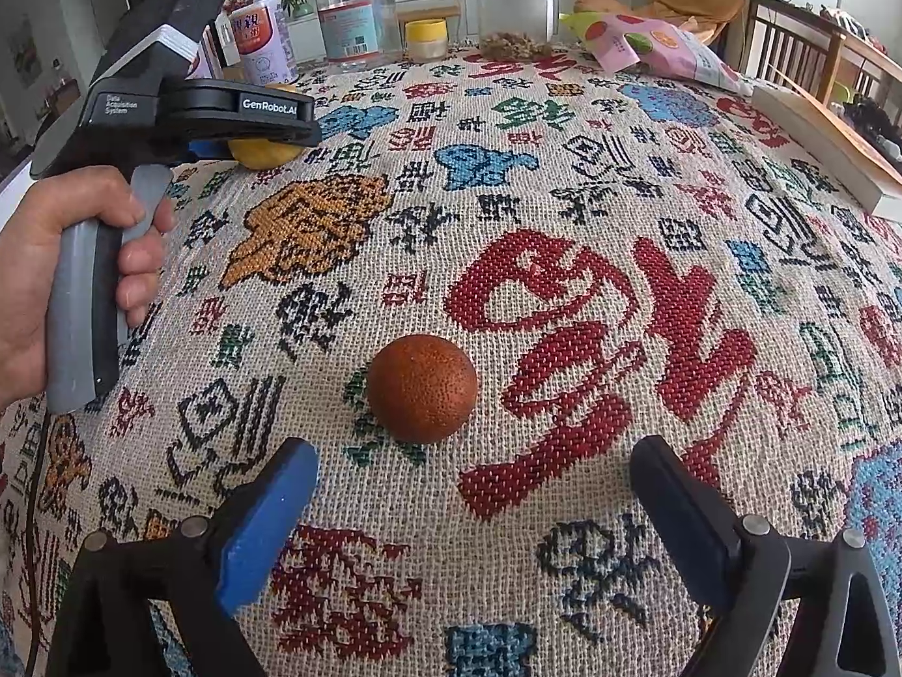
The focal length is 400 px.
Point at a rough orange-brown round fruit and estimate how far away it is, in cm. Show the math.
Pixel: (422, 388)
Opposite edges: (365, 389), (478, 389)
Apparent size = 478 − 365 = 113 px
Physical size ≈ 3.3 cm
Distance = focal length × physical size / apparent size = 400 × 3.3 / 113 = 11.7 cm
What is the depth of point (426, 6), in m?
1.905
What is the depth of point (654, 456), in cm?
9.0
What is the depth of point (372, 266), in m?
0.167
